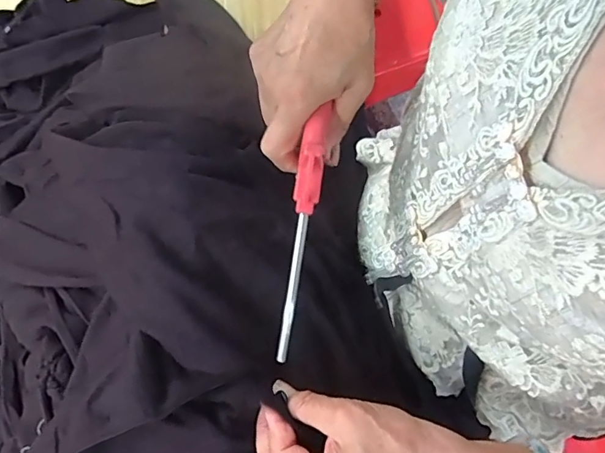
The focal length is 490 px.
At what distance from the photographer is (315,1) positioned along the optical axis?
31.5cm

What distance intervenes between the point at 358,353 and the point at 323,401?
8.5cm

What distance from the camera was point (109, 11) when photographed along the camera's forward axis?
2.216 ft

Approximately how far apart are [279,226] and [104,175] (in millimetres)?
148

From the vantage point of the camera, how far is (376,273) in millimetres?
470

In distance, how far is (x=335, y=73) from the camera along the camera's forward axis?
313 millimetres

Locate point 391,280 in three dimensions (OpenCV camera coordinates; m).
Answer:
(0.080, 0.048, 0.436)

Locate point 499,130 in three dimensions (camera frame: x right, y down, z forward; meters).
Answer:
(0.106, -0.052, 0.261)

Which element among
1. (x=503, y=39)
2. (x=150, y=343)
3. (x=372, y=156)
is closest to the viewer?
(x=503, y=39)

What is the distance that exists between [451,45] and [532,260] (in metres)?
0.14

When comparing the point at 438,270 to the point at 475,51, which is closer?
the point at 475,51

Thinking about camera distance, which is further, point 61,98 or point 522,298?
point 61,98

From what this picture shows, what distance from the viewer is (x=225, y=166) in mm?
412

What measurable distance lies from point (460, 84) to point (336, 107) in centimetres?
8.4

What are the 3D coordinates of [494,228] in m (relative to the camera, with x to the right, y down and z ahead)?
(0.111, 0.001, 0.281)

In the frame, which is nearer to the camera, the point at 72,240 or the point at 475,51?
the point at 475,51

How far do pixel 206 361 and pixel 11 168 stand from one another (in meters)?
0.41

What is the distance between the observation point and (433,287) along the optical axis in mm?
376

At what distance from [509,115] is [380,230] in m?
0.23

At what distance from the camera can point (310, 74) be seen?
1.023ft

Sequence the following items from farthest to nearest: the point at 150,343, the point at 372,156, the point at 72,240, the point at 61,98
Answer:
the point at 61,98 > the point at 372,156 > the point at 72,240 > the point at 150,343

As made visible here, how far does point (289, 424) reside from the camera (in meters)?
0.32

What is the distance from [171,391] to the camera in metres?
0.32
